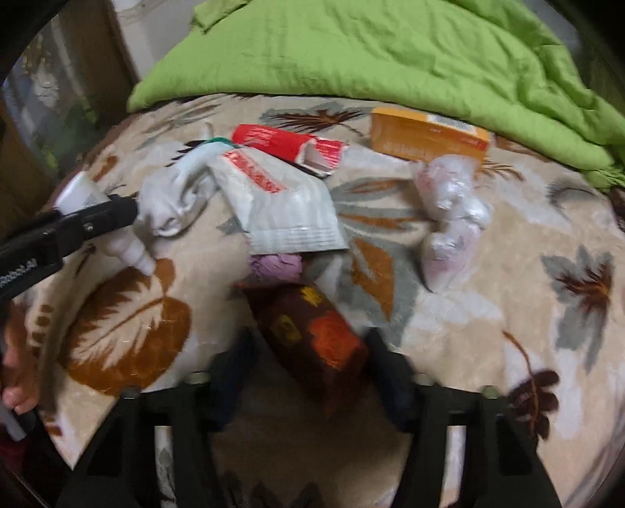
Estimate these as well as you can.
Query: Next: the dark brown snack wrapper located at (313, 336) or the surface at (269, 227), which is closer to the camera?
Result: the dark brown snack wrapper located at (313, 336)
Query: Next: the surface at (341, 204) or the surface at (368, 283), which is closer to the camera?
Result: the surface at (368, 283)
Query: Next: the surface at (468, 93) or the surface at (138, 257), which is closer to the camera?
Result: the surface at (138, 257)
